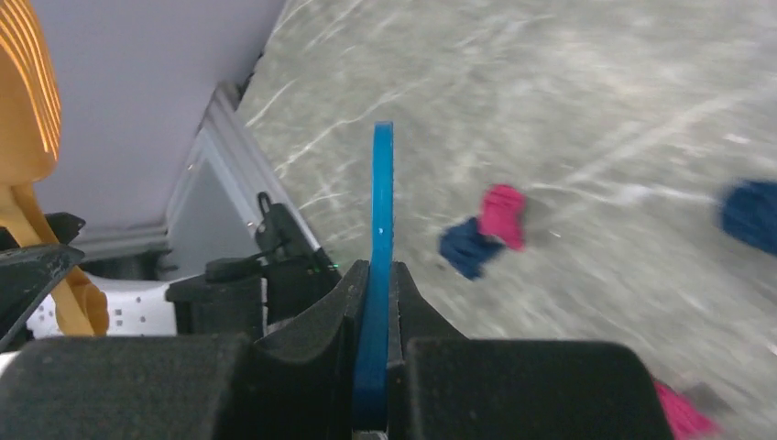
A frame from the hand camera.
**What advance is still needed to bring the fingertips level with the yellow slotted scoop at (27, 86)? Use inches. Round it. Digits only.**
2

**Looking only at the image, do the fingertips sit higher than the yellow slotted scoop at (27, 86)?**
no

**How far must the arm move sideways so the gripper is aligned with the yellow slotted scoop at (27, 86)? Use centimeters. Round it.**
left by 14

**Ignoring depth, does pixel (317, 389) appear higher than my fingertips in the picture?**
no

